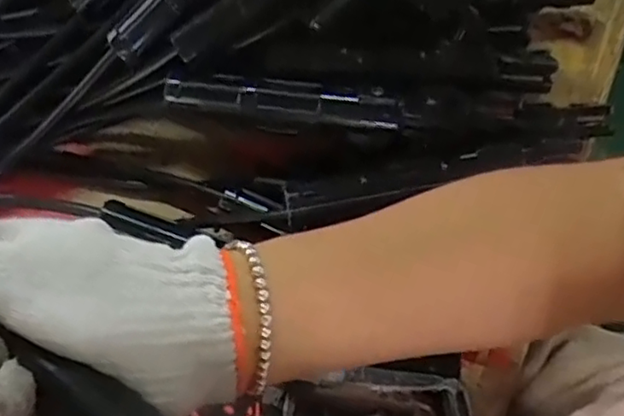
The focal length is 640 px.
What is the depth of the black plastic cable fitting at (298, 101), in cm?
41.0
